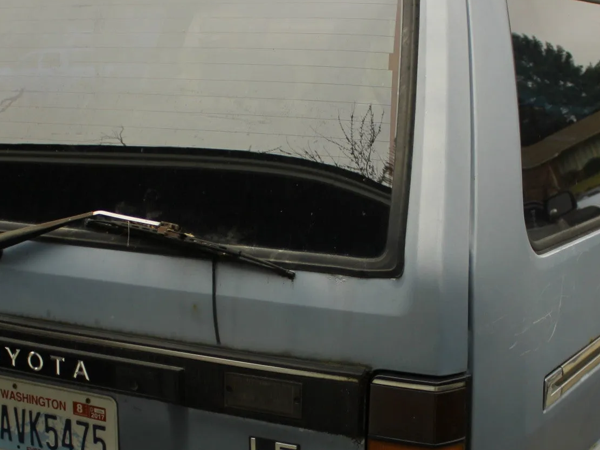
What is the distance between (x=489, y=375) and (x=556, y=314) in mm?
368

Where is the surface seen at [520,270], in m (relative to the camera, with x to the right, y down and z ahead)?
(0.45, 0.09, 2.25)

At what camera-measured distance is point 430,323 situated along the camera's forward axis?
2.02 m

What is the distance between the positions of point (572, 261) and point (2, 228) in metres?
1.29

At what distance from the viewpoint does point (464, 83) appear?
87.6 inches

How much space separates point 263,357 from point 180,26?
2.73 feet

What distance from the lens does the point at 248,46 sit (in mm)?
2426

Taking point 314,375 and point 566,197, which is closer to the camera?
point 314,375

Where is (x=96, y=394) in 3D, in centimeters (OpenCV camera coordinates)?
(-44, 36, 233)

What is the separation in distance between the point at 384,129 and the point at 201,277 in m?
0.47

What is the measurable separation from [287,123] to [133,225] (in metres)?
0.38

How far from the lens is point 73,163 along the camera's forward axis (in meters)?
2.48

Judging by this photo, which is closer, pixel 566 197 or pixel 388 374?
pixel 388 374

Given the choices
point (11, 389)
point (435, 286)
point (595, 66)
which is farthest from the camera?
point (595, 66)

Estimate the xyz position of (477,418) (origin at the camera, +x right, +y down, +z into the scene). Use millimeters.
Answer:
(342, 373, 2099)

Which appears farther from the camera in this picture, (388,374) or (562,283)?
(562,283)

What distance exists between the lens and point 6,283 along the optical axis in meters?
2.40

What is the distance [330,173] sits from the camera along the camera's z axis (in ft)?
7.24

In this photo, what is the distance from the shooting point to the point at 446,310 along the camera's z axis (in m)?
2.02

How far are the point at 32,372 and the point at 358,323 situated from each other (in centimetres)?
77

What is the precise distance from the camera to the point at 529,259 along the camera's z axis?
230 centimetres

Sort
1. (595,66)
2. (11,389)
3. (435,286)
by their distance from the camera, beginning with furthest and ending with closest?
(595,66) > (11,389) > (435,286)

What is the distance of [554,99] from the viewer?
2690 mm
